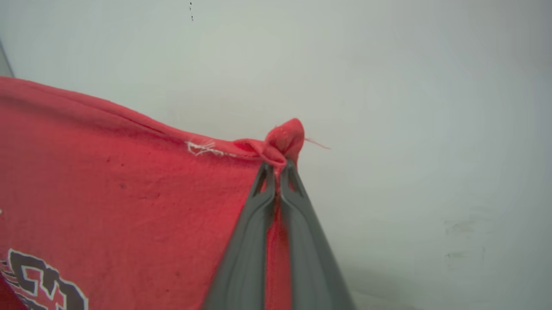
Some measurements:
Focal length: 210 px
How far away does pixel (432, 124) sit from the point where this was shot? Answer in a sentence.

The camera is 0.389 meters from pixel (432, 124).

From this vantage point, how far off is pixel (291, 65)? Tell me briefly.

0.422 meters, roughly.

Which one is more in the foreground, pixel (382, 287) or pixel (350, 70)? Answer in a sentence.

Pixel (350, 70) is nearer the lens.

Pixel (291, 65) and pixel (356, 113): distance? Tell me briefly.

Approximately 0.161 meters.

distance camera pixel (294, 98)
Tell me briefly.

Looks like 0.444 meters.

